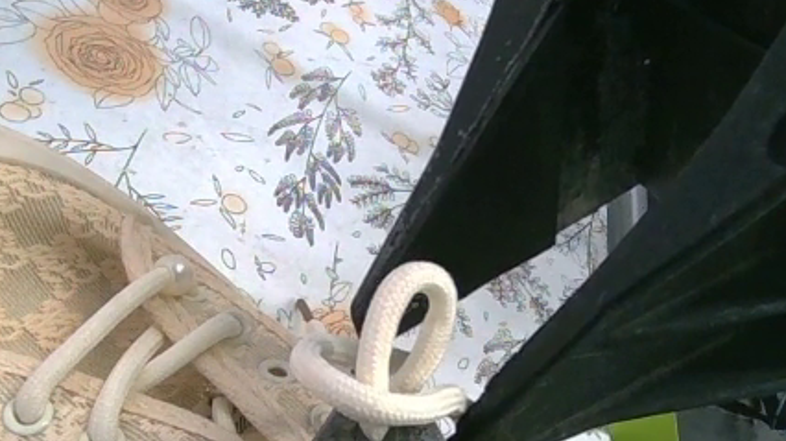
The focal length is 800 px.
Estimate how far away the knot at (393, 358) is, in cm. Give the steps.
Physical size ≈ 2.0 cm
Edges: (366, 316), (434, 422)
Size in the image = √((434 - 366)² + (422 - 316)²) = 126 px
Depth = focal length · physical size / size in the image = 800 · 2.0 / 126 = 12.7 cm
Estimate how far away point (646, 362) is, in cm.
14.6
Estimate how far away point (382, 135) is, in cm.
35.0
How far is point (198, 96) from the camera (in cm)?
30.7
